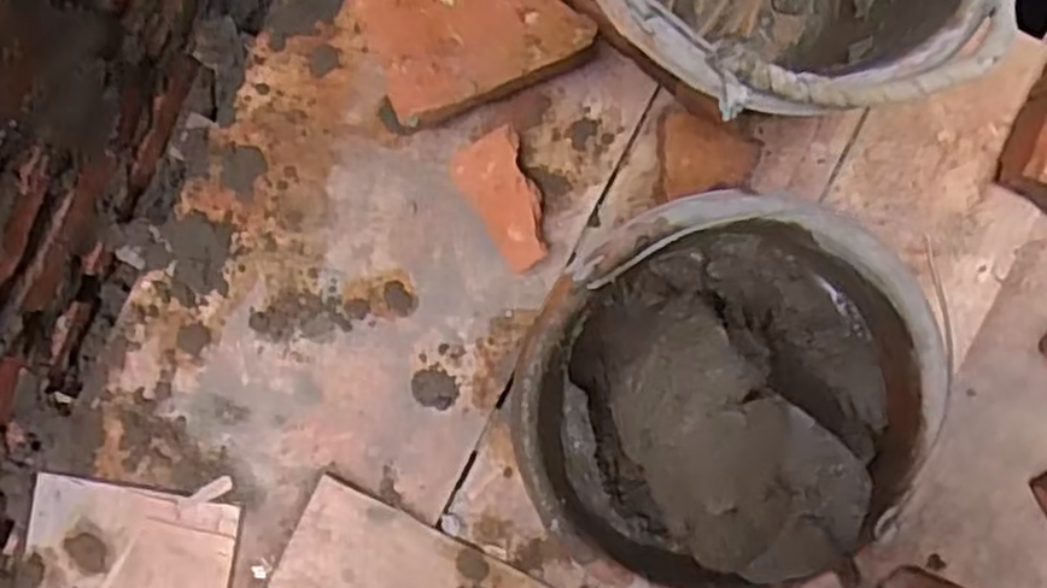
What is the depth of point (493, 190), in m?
0.662
